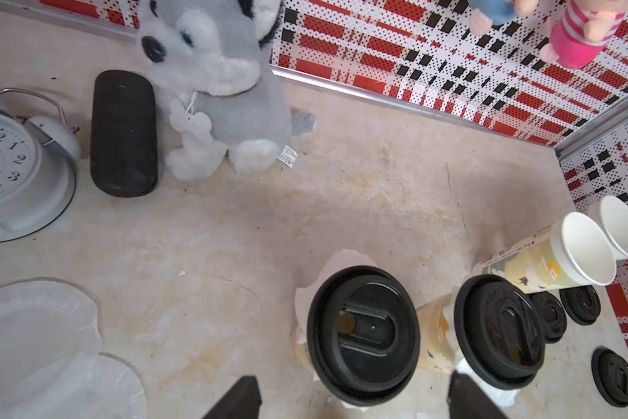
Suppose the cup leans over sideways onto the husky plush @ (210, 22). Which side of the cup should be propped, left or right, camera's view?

left

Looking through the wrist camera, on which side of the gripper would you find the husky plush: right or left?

left

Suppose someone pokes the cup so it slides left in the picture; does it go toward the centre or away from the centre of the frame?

toward the centre

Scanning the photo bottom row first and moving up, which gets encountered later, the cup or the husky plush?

the husky plush

